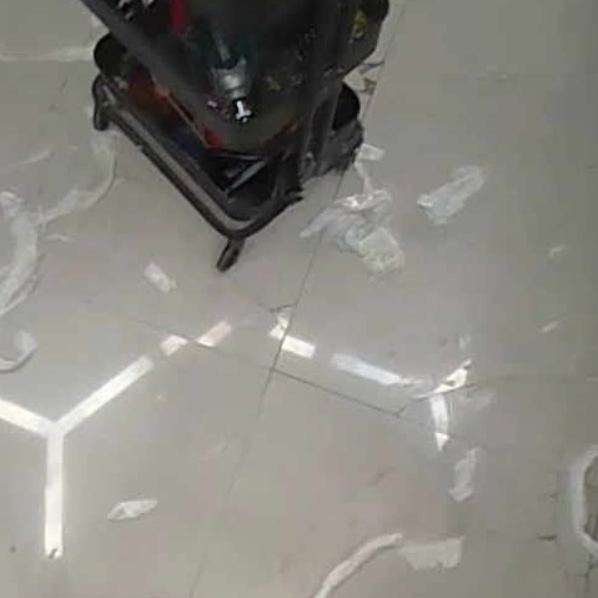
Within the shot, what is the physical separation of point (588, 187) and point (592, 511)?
617 millimetres

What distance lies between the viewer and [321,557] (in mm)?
1295

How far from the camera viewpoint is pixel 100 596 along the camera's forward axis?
50.66 inches

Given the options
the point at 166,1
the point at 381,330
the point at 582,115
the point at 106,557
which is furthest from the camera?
the point at 582,115

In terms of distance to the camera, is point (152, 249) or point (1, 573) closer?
point (1, 573)

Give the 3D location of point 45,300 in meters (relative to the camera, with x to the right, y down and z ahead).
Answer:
(-0.475, 0.000, 1.418)

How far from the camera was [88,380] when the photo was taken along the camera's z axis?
1372 millimetres

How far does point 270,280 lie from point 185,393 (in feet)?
0.848

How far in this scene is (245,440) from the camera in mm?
1376

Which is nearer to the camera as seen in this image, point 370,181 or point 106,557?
point 106,557

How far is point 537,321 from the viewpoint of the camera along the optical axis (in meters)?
1.425

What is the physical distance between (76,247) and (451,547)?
0.856 meters

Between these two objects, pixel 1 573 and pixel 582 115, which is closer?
pixel 1 573

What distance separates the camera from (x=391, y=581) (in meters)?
1.285

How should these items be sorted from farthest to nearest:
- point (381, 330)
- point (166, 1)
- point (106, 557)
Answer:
point (381, 330), point (106, 557), point (166, 1)

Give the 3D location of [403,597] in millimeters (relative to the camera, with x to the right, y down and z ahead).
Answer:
(166, 469, 1280)

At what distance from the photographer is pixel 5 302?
141.5cm

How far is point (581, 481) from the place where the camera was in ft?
4.492

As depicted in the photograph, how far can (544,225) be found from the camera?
4.941 ft

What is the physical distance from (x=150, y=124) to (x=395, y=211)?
0.501 metres

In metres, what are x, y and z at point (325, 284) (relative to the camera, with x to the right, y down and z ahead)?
(0.049, -0.032, 1.445)

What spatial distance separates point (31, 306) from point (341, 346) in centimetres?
58.2

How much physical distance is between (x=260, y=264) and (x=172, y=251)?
16.7 centimetres
